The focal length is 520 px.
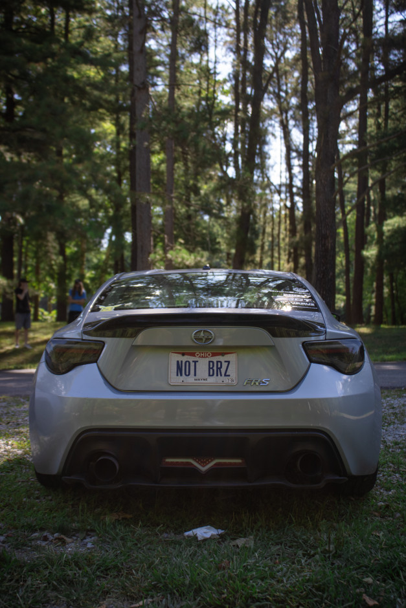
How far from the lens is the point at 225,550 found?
2477 mm

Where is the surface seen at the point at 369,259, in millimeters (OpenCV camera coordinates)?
(8047, -2176, 25203)

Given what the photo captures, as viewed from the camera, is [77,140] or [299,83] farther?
[299,83]

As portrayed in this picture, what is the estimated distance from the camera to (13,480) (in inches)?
141

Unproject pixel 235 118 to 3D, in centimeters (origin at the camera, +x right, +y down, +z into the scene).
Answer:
(108, -621, 1744)

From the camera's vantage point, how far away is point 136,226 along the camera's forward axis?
48.0 feet

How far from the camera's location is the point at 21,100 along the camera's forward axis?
1827cm

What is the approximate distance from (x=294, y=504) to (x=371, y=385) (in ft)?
2.90

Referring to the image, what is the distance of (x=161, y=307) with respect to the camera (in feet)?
9.46

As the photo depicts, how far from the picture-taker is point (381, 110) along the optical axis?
2127cm

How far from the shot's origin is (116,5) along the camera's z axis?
17922 millimetres

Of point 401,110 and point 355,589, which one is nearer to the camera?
point 355,589

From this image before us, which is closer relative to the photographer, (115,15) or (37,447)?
(37,447)

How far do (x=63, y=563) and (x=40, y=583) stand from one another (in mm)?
178

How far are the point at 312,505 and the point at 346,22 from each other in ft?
42.6

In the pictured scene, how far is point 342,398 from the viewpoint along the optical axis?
266 cm

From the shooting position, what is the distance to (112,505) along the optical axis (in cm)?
310

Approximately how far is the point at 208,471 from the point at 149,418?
405 millimetres

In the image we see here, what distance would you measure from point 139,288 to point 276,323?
1.17 meters

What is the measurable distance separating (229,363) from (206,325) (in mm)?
231

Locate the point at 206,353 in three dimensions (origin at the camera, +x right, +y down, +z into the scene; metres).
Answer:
(0.02, 0.26, 2.69)

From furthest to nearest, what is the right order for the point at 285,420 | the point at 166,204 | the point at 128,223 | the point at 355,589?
1. the point at 128,223
2. the point at 166,204
3. the point at 285,420
4. the point at 355,589

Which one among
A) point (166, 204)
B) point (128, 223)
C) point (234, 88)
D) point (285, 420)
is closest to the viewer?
point (285, 420)
